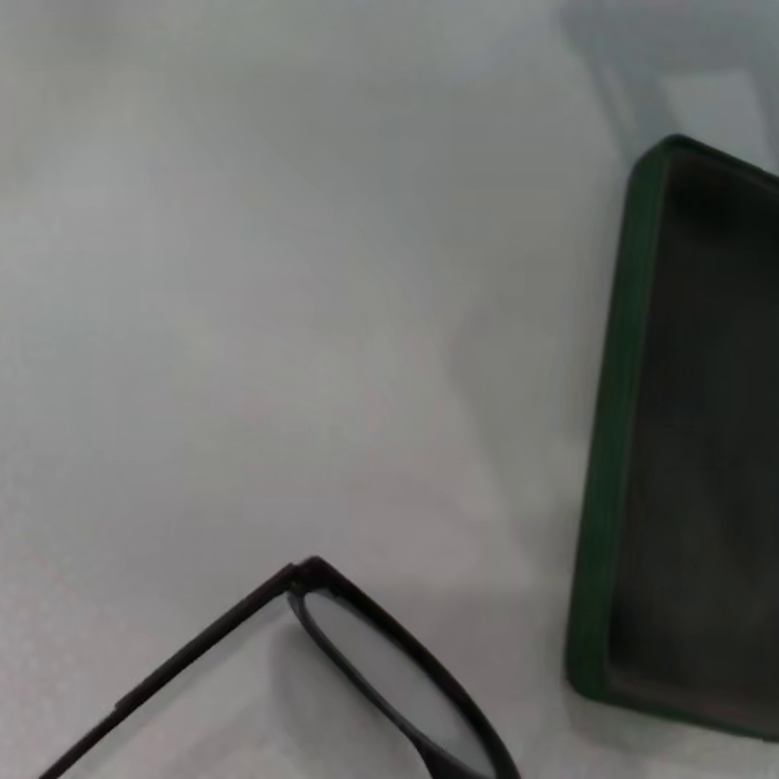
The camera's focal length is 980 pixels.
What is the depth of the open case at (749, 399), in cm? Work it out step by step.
Real size: about 16.1 cm
Endpoints: (713, 726), (774, 177)
Size in pixels = sqrt((774 - 713)^2 + (726 - 177)^2) = 552 px
Distance from the camera = focal length * real size / size in pixels = 980 * 16.1 / 552 = 28.6 cm
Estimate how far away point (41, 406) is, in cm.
21.4
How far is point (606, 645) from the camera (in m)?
0.25
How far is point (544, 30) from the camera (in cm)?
28.0
